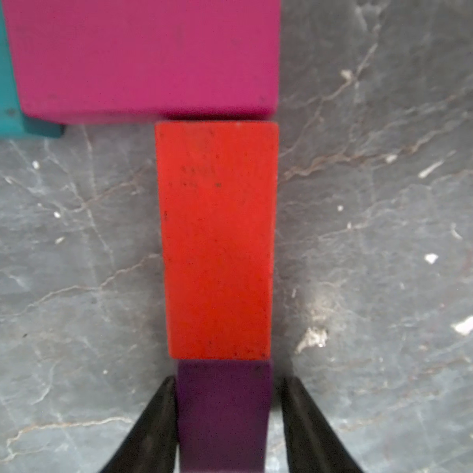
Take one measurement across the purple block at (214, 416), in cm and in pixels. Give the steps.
Physical span: about 2.8 cm
Opposite edges: (177, 416), (269, 416)
Span in the image = 269 - 177 = 92 px
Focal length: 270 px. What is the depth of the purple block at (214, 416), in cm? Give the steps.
Distance from the camera = focal length * physical span / span in the image = 270 * 2.8 / 92 = 8.2 cm
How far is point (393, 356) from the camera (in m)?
0.093
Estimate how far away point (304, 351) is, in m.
0.093
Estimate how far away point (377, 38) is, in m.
0.071
